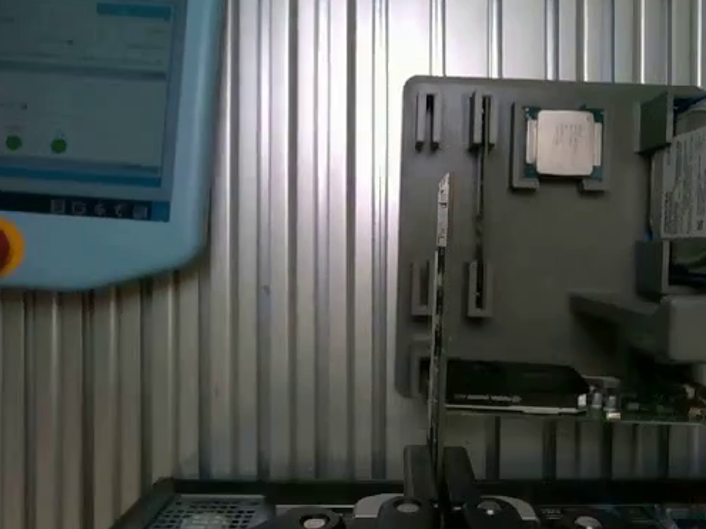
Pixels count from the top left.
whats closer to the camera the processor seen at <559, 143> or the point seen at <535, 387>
the point seen at <535, 387>
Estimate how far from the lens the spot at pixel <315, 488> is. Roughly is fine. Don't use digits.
thirty-eight centimetres
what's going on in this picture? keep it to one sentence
a gripper holds a thin upright board over a ridged metal surface, with a grey holder of computer parts on the right and a light blue device with a screen on the left.
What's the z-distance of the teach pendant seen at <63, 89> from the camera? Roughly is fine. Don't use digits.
thirty-six centimetres
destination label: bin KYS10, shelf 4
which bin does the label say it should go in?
bin KYS10
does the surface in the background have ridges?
yes, it's ridged
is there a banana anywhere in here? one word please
no
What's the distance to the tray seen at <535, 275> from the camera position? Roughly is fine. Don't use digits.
thirty-seven centimetres
